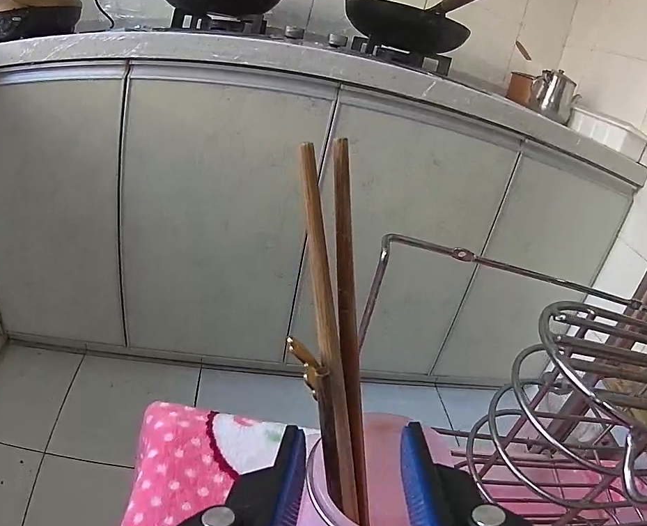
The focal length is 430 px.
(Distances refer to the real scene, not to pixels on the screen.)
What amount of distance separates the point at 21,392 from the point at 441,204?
1.076 metres

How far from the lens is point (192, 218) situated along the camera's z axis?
838 millimetres

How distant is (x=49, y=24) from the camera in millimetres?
694

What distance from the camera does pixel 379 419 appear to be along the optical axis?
0.176 metres

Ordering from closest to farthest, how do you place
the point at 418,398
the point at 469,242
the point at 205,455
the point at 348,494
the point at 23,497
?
the point at 348,494 < the point at 205,455 < the point at 23,497 < the point at 469,242 < the point at 418,398

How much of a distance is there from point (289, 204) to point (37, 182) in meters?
0.545

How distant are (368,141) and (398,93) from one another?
4.41 inches

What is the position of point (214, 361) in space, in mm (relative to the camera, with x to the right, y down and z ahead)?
(-272, 237, 1026)

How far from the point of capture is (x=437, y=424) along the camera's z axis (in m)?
1.040

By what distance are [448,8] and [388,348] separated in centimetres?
81.6

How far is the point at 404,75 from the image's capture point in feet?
2.398

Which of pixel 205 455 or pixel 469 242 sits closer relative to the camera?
pixel 205 455

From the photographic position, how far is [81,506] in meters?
0.641

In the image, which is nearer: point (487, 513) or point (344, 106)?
point (487, 513)

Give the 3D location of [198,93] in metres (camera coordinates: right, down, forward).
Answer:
(-0.228, -0.314, 0.723)

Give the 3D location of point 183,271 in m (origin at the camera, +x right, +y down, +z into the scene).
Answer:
(-0.301, 0.012, 0.895)

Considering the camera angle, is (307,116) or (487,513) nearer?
(487,513)

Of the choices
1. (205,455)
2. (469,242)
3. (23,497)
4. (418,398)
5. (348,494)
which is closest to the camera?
(348,494)

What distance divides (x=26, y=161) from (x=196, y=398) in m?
0.671

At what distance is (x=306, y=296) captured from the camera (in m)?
0.955

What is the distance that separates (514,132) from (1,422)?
1.299 metres

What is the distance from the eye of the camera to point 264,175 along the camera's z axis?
813 mm

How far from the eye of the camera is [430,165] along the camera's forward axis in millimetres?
829
